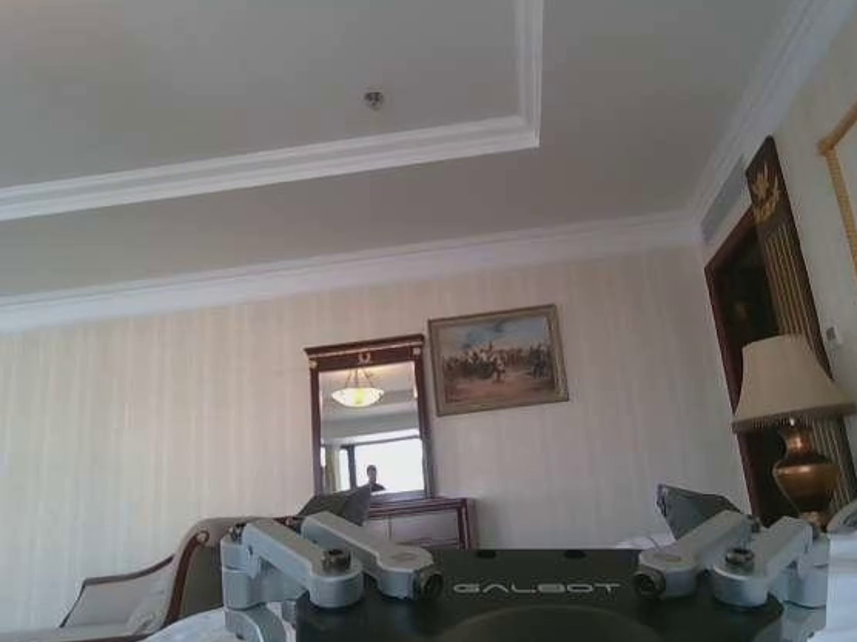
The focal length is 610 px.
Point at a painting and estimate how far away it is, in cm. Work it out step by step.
Location: (497, 359)
Opposite edges: (431, 369), (561, 352)
Span in the image = sqrt((561 - 431)**2 + (369 - 352)**2) = 131 px
True span ~ 79.2 cm
Distance = focal length * true span / span in the image = 610 * 79.2 / 131 = 368.8 cm
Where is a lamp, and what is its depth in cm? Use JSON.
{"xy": [794, 408], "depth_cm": 208.3}
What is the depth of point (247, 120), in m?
2.680
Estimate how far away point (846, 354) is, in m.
2.212
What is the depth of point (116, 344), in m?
3.869
